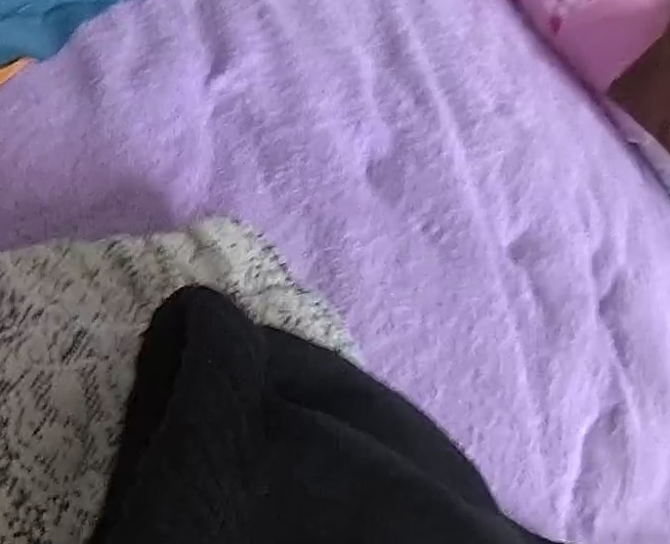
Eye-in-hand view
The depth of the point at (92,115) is 26.7cm.
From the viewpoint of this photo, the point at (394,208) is 35.6cm away.
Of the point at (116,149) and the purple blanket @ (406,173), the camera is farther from the purple blanket @ (406,173).
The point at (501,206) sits 42.8cm from the camera.
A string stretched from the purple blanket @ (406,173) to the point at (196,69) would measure 14.6cm.
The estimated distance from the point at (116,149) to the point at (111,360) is 15.4cm.
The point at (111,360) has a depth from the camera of 14.0cm.
